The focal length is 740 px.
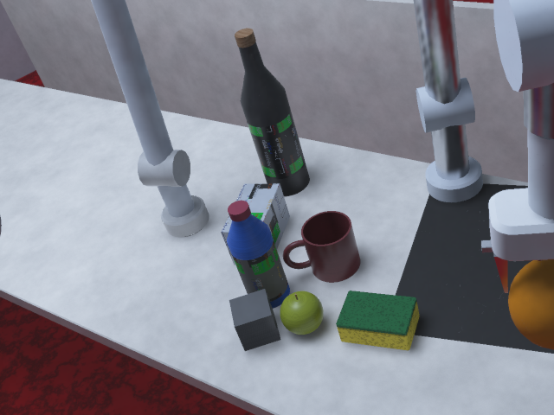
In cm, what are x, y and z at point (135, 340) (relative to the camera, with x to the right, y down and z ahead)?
(-21.4, 20.1, 113.3)

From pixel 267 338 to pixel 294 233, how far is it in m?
0.230

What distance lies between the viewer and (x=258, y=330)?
1042 millimetres

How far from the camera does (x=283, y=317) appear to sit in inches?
40.79

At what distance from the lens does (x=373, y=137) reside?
170.6 cm

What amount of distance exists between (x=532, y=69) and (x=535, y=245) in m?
0.155

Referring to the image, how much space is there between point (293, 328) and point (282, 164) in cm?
33.5

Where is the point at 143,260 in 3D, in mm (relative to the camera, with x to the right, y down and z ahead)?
(-227, 90, 1271)

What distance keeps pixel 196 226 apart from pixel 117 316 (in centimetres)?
20.4

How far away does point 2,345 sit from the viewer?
2507mm

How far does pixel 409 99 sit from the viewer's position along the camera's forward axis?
1.568 meters

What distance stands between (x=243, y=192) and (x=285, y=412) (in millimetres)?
394

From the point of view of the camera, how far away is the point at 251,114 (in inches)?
47.51

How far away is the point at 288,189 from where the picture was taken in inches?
51.08

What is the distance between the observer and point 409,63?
4.939 ft

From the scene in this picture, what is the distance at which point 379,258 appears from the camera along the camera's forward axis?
3.727ft

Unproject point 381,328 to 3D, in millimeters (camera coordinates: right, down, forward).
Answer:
(138, 160, 982)
